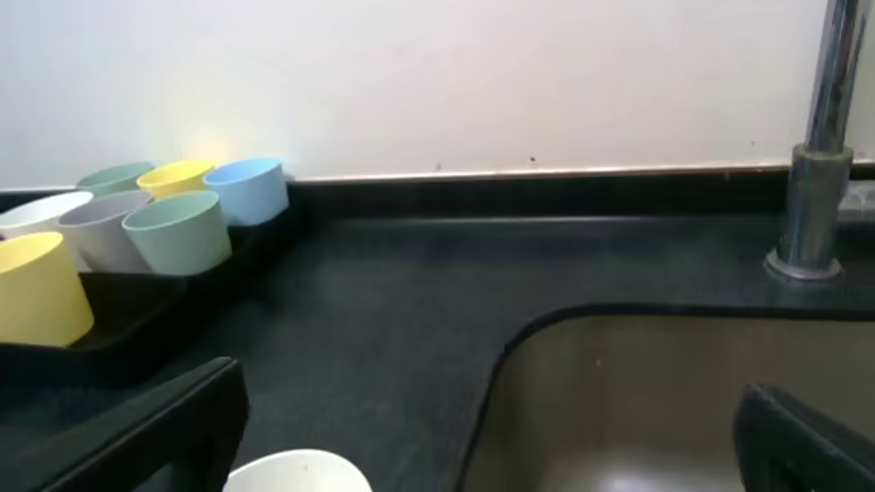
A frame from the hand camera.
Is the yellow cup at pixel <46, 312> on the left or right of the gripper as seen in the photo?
left
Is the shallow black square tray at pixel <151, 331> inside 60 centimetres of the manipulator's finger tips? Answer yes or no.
yes
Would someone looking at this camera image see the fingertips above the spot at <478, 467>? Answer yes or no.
yes
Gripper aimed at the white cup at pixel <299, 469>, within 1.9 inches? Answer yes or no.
no
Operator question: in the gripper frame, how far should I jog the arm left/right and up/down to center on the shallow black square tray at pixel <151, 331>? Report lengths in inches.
left by 9.9 inches and down by 6.6 inches
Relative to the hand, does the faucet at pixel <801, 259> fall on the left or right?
right
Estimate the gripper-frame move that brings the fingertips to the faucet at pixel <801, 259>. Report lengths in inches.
right by 8.9 inches, down by 4.9 inches and forward by 9.8 inches
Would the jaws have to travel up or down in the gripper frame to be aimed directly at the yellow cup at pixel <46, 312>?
down
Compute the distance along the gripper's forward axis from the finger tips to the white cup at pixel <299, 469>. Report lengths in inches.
1.9 inches
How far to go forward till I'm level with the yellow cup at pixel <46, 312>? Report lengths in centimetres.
22.9 centimetres
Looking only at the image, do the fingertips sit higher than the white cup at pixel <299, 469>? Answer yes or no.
yes
